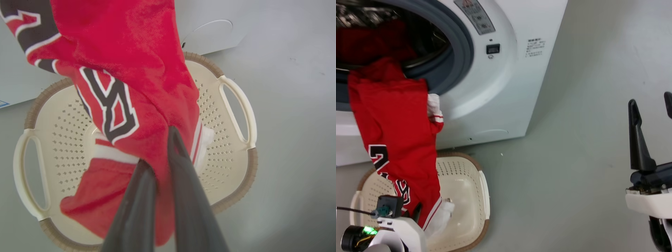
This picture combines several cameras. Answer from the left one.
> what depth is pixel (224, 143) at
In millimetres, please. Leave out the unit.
311
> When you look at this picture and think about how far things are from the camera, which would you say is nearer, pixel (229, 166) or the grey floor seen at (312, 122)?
pixel (229, 166)
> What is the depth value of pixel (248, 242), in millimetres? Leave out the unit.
367
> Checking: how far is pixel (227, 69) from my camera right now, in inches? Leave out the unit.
17.6
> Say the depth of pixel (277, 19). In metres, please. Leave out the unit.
0.503
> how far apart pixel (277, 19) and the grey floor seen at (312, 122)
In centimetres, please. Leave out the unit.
32.4
